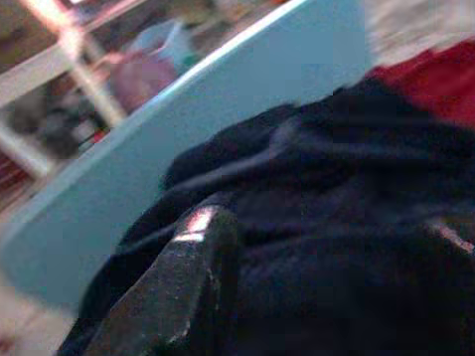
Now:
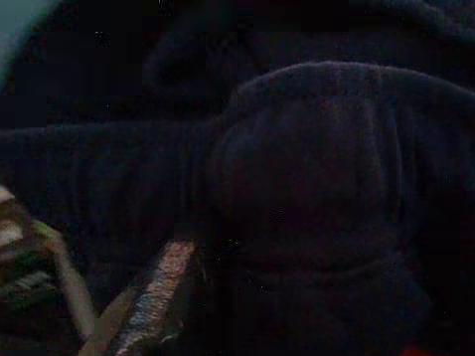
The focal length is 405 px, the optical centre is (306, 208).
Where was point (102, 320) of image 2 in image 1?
on the gripper
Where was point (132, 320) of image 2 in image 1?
on the gripper
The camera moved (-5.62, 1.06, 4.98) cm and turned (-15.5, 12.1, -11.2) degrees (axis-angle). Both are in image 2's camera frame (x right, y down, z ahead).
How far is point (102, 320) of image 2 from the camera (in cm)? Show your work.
Same point in image 1: it moves with the camera, so can't triangulate
Estimated depth ~ 6.0 cm
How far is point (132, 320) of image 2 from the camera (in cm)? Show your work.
Same point in image 1: it moves with the camera, so can't triangulate
Estimated depth ~ 5.9 cm
